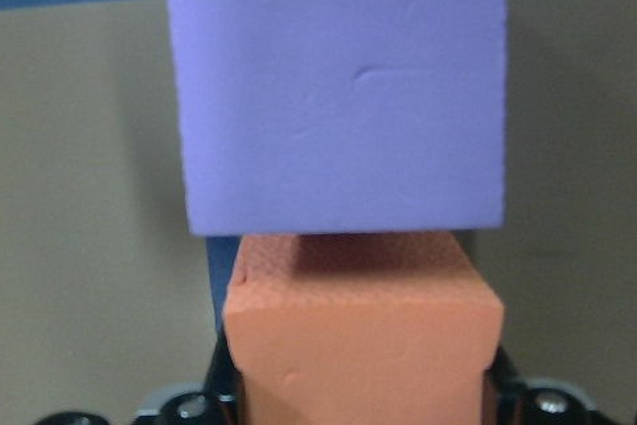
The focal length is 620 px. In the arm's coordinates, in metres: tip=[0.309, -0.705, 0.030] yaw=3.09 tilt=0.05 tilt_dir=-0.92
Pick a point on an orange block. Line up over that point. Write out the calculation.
Orange block: at (360, 374)
Where the gripper would land: (355, 348)
Error right in the picture ≈ 0.001 m
Error up in the picture ≈ 0.006 m (measured parallel to the ground, though from here the point appears below the landing spot)
Picture right, in the arm's axes = (cos(yaw), sin(yaw)) = (cos(3.09), sin(3.09)) = (-0.999, 0.052)
Picture up, in the arm's axes = (-sin(yaw), cos(yaw)) = (-0.052, -0.999)
Move = error right · picture right + error up · picture up = 0.001 · (-0.999, 0.052) + 0.006 · (-0.052, -0.999) = (-0.001, -0.006) m
New position = tip + move = (0.309, -0.705) + (-0.001, -0.006) = (0.308, -0.711) m
Distance to move = √((-0.001)² + (-0.006)²) = 0.006 m
Lined up before moving (within 0.02 m)? 0.006 < 0.02, so yes
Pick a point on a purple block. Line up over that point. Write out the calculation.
Purple block: at (340, 61)
Where the gripper would land: (355, 348)
Error right in the picture ≈ -0.003 m
Error up in the picture ≈ 0.070 m
Picture right, in the arm's axes = (cos(yaw), sin(yaw)) = (cos(3.09), sin(3.09)) = (-0.999, 0.052)
Picture up, in the arm's axes = (-sin(yaw), cos(yaw)) = (-0.052, -0.999)
Move = error right · picture right + error up · picture up = -0.003 · (-0.999, 0.052) + 0.070 · (-0.052, -0.999) = (-0.001, -0.070) m
New position = tip + move = (0.309, -0.705) + (-0.001, -0.070) = (0.308, -0.775) m
Distance to move = √((-0.001)² + (-0.070)²) = 0.070 m
Lined up before moving (within 0.02 m)? 0.070 ≥ 0.02, so no
